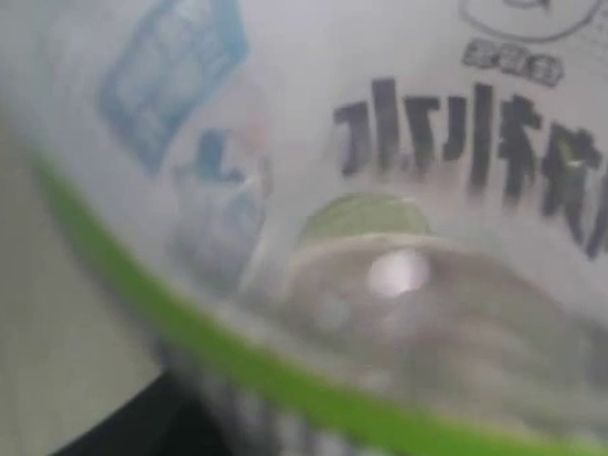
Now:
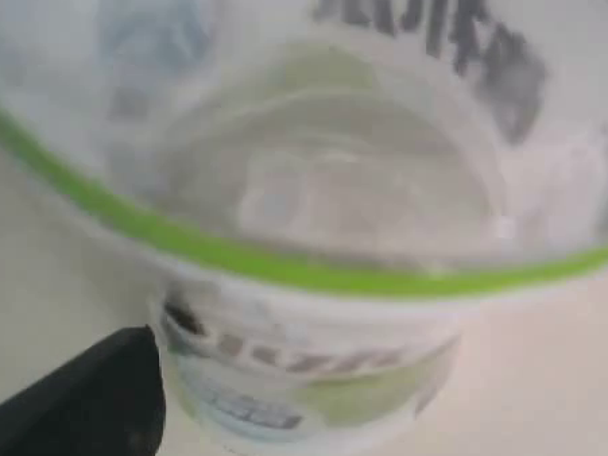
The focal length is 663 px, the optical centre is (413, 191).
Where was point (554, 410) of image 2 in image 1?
out of view
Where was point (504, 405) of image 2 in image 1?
out of view
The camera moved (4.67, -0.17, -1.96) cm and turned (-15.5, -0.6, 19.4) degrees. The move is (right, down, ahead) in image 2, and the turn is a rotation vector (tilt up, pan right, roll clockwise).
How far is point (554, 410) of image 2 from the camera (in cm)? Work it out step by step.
Match in image 1: out of view, so can't triangulate
Depth ≈ 19.0 cm
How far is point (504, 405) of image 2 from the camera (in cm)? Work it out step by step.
Match in image 1: out of view, so can't triangulate
Depth ≈ 18.8 cm
